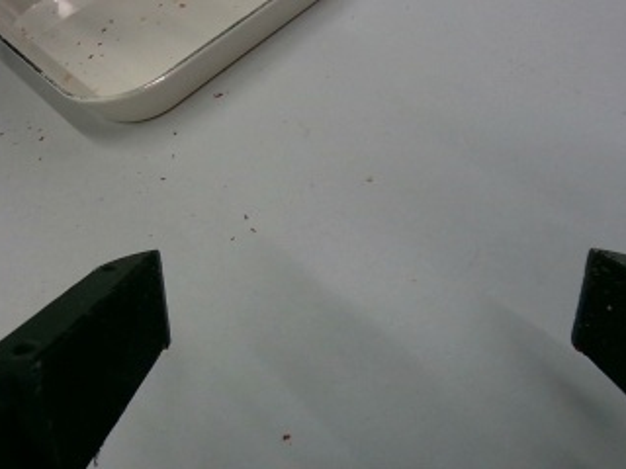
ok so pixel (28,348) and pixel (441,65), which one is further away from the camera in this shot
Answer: Pixel (441,65) is farther.
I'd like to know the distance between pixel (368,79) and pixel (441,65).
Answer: Just about 30 millimeters.
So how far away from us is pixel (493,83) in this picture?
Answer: It's 162 millimeters away.
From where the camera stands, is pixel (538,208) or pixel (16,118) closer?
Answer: Pixel (538,208), by the look of it.
